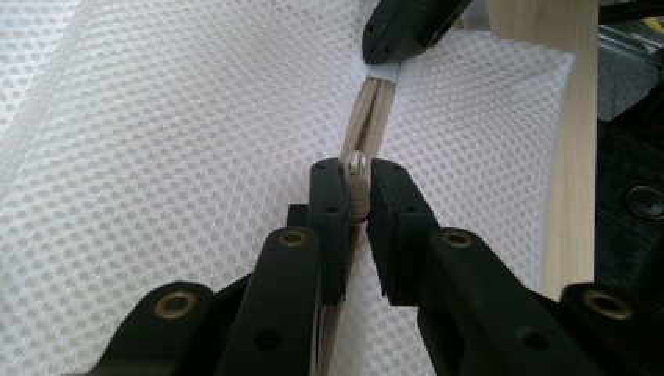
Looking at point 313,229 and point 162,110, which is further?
point 162,110

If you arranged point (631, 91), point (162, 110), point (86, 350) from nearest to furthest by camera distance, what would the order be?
1. point (86, 350)
2. point (162, 110)
3. point (631, 91)

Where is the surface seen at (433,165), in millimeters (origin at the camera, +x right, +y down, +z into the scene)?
(41, -9, 137)

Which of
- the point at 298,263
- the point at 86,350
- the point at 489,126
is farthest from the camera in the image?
the point at 489,126

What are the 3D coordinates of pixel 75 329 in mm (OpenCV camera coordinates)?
(-78, 43, 103)

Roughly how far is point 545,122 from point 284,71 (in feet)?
0.386

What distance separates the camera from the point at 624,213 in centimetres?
17.8

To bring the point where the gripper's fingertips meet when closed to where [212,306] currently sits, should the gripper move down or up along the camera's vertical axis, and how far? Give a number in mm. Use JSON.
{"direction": "down", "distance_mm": 19}

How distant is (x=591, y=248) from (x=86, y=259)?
0.630 feet

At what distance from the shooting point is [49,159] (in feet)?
0.368

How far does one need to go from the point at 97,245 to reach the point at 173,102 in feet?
0.180

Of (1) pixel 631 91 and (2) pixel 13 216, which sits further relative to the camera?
(1) pixel 631 91

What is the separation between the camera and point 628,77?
924 mm

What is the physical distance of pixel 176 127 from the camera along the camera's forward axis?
12.2 cm

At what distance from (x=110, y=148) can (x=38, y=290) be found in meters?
0.049

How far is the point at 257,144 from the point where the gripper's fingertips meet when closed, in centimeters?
4.4

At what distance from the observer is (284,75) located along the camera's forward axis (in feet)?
0.444

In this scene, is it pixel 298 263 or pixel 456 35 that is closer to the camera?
pixel 298 263

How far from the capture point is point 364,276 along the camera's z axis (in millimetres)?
117

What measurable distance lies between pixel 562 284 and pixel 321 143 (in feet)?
0.371

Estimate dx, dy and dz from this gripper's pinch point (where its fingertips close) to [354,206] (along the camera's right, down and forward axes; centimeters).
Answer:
(-0.3, 0.3, -1.1)

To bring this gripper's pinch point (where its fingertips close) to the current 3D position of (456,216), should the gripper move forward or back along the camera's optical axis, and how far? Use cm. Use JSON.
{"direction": "forward", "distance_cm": 2.3}

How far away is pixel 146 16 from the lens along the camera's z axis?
0.427ft

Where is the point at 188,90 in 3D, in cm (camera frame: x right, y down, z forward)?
(-5.4, -3.7, 12.7)

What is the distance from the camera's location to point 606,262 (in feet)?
0.558

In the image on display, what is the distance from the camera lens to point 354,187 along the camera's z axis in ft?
0.339
